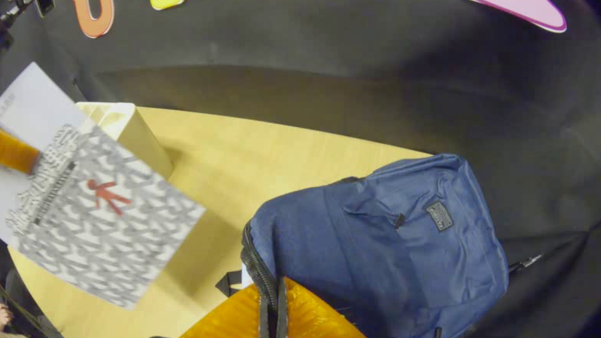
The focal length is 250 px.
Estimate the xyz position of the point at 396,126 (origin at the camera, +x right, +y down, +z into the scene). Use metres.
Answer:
(0.177, -0.091, 0.441)

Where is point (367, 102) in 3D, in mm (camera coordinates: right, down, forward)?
(117, -133, 420)

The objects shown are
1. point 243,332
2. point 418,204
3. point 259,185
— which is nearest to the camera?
point 243,332

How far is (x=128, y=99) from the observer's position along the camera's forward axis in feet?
2.318

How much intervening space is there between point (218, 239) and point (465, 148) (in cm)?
48.6

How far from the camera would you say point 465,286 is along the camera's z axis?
10.44 inches

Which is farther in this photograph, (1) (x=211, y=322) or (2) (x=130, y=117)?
(2) (x=130, y=117)

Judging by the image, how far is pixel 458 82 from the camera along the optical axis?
297mm

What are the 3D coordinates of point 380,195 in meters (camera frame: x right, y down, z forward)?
(0.123, 0.042, 0.374)

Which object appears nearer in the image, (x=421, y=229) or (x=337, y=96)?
(x=421, y=229)

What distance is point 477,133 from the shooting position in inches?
13.86

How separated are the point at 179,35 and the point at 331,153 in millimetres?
430

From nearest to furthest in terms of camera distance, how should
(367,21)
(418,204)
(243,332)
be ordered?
(243,332)
(367,21)
(418,204)

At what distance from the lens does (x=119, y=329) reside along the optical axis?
0.979 feet

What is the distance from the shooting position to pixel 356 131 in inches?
19.79

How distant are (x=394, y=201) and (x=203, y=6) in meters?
0.496

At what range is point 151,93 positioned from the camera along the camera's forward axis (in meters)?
0.653

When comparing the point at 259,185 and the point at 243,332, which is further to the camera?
the point at 259,185

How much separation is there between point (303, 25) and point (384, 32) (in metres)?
0.118

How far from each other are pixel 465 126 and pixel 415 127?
0.094 m

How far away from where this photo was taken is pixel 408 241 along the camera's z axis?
0.323 m

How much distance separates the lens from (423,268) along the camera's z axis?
292 millimetres

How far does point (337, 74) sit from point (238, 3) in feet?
0.694
